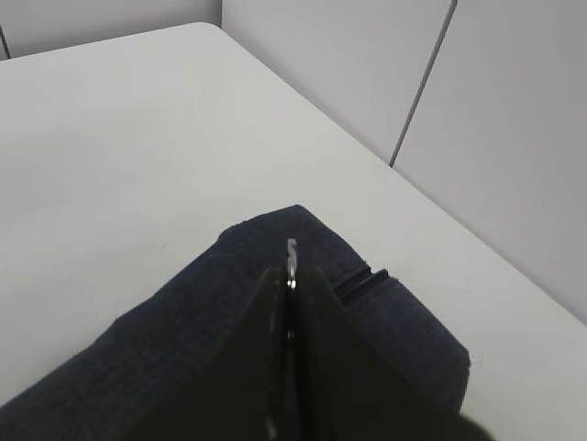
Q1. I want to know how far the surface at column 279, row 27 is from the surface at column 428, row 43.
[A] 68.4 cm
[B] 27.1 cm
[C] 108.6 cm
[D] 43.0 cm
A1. [B] 27.1 cm

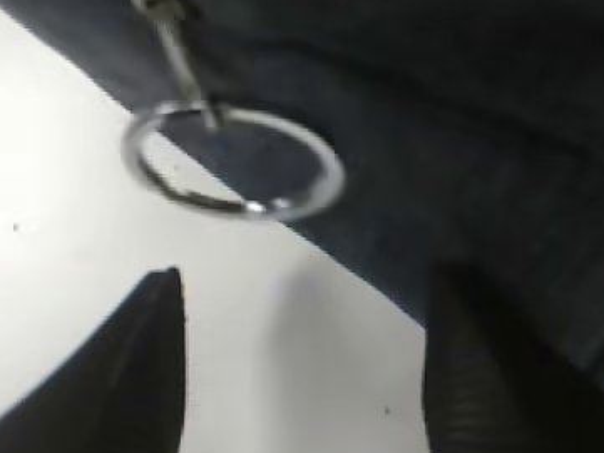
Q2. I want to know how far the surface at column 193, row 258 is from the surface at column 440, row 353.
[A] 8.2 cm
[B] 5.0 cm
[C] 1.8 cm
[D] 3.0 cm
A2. [A] 8.2 cm

